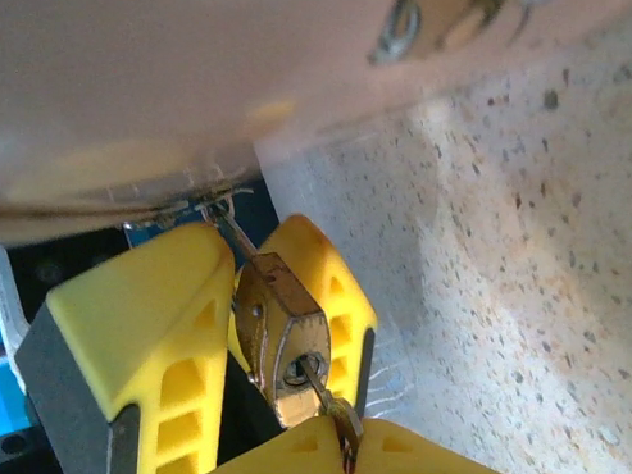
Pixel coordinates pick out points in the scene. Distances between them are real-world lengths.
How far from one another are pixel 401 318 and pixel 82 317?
0.138m

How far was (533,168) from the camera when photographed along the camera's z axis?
0.285ft

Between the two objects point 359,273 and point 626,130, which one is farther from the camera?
point 359,273

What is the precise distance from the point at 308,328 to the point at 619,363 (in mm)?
58

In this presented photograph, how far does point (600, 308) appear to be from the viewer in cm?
8.1

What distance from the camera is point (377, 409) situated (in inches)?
14.14

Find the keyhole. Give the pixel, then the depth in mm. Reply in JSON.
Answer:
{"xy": [304, 365], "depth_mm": 111}

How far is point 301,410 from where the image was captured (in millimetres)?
118

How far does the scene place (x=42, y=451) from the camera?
0.465ft

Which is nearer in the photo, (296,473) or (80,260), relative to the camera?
(296,473)

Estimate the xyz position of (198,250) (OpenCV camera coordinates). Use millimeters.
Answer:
(-24, 3, 105)

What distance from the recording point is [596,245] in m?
0.077

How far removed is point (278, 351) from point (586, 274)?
62 mm

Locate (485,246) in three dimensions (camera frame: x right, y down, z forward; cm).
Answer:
(3.9, 0.2, 11.5)

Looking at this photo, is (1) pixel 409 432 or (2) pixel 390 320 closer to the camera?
(1) pixel 409 432

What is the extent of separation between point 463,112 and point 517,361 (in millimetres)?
60

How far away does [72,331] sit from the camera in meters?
0.102

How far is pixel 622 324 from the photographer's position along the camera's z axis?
0.077m

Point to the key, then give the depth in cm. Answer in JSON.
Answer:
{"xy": [331, 409], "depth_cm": 9.3}
